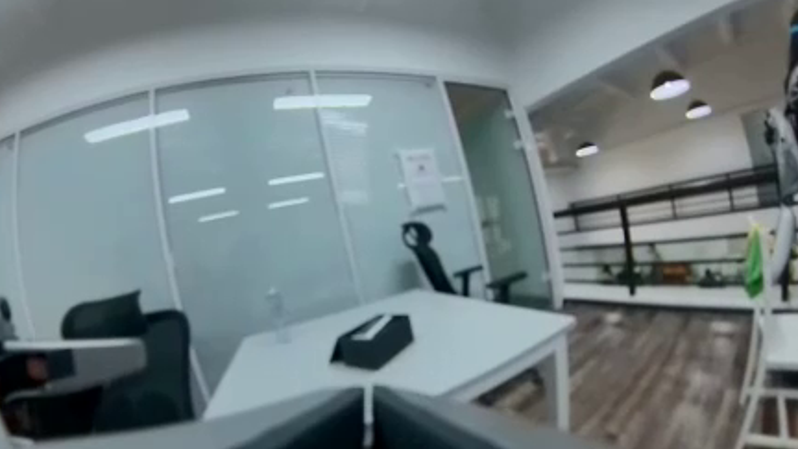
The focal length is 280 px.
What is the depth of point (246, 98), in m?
1.635
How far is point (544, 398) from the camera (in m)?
1.349
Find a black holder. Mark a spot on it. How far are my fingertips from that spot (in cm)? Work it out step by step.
Where the fingertips would meet: at (351, 384), depth ≈ 10.7 cm
Black holder: at (362, 353), depth ≈ 71.9 cm
Forward = object depth − fingertip depth = 71.9 − 10.7 = 61.2 cm
Right of the fingertips ≈ -0.8 cm
Down from the fingertips ≈ 21.5 cm
Distance = √(forward² + right² + down²) = √(61.2² + (-0.8)² + 21.5²) = 64.9 cm
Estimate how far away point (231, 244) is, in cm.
157.4
